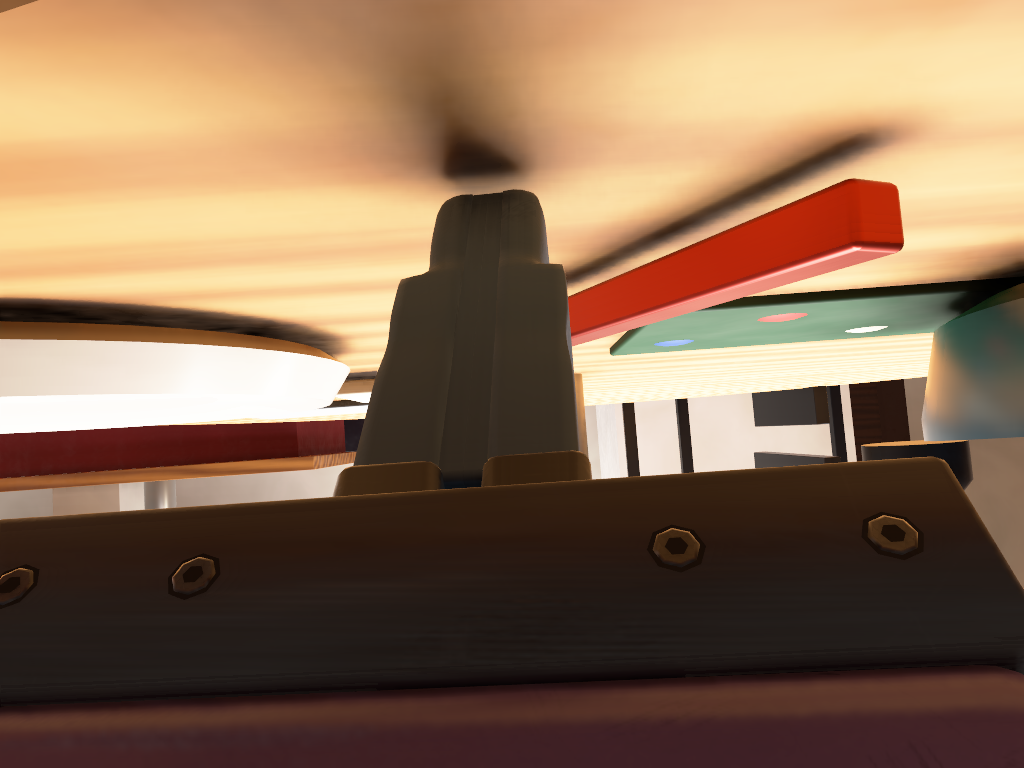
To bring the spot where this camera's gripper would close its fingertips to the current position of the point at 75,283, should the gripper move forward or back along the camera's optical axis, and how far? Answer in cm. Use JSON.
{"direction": "forward", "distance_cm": 4.9}

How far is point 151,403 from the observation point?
1.216 feet

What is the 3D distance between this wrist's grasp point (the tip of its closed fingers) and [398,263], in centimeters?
6.1

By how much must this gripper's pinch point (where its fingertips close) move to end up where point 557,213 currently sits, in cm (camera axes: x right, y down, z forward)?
(1.4, -1.2, 1.7)

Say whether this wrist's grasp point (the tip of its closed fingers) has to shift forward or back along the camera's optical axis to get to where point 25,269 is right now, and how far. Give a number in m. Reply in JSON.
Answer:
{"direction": "forward", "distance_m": 0.032}

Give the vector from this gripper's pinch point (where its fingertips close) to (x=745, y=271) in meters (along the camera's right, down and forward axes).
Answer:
(0.055, 0.002, 0.008)

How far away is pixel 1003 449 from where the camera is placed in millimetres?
4499

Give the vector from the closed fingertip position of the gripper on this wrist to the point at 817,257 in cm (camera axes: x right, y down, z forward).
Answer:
(6.3, 0.2, -0.9)

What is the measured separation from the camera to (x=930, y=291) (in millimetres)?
301

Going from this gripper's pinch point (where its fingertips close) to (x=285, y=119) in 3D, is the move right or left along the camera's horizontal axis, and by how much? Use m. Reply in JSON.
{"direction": "left", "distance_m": 0.032}

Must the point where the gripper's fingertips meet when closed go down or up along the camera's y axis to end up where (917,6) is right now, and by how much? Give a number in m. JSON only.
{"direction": "up", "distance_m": 0.021}

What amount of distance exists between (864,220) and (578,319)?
0.103 meters

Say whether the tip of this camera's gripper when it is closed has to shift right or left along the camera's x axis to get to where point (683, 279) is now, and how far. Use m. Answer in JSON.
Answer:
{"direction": "right", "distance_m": 0.045}

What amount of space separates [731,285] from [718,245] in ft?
0.033

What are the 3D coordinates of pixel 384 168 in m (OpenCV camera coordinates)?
(-0.024, -0.040, 0.133)

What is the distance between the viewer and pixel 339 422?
3102mm

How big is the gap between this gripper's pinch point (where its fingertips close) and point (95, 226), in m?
0.086

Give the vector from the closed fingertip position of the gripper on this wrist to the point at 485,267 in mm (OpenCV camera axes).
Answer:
(-1, 8, -31)

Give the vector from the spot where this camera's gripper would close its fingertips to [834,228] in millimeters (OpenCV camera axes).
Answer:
(64, -2, -14)
